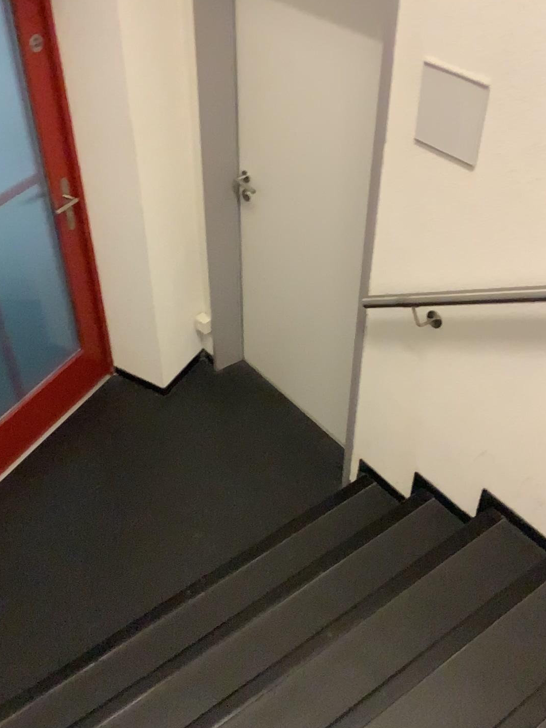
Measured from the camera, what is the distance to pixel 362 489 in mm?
3162

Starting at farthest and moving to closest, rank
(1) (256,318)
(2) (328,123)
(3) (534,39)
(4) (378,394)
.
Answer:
(1) (256,318)
(4) (378,394)
(2) (328,123)
(3) (534,39)

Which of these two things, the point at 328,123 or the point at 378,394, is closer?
the point at 328,123

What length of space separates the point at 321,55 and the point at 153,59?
65cm

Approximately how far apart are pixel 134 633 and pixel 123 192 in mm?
1636

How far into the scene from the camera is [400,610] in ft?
7.73

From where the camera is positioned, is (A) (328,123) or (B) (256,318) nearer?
(A) (328,123)

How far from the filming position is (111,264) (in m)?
3.41

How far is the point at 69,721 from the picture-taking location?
2360 mm

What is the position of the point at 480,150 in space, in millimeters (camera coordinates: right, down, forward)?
(523, -539, 2047)

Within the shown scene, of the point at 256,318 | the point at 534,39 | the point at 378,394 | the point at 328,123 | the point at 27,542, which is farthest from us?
the point at 256,318

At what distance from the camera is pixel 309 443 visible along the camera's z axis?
11.6 ft

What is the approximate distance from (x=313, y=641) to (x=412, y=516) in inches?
27.1

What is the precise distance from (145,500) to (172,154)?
139 cm

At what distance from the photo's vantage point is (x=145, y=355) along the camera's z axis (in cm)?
360

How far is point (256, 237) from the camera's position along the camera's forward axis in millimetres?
3427

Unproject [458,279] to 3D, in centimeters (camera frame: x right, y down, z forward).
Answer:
(53, -24, 232)

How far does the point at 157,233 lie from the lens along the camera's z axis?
3.25 meters

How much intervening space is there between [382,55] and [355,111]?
0.38 metres

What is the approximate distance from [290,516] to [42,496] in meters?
1.02

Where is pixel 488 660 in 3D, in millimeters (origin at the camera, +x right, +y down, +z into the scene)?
(539, 742, 2058)

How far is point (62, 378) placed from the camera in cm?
361
